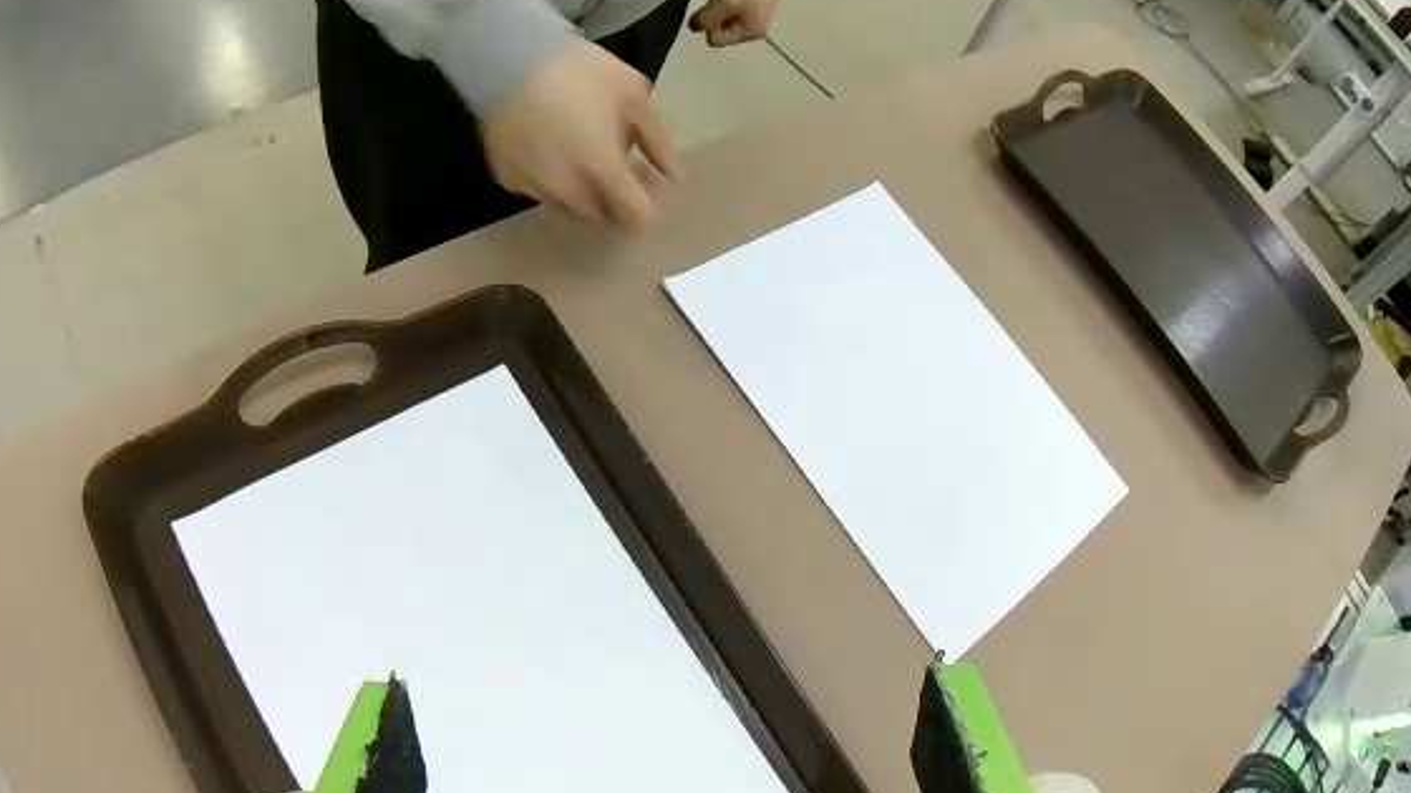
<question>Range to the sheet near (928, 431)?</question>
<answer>58 cm.</answer>
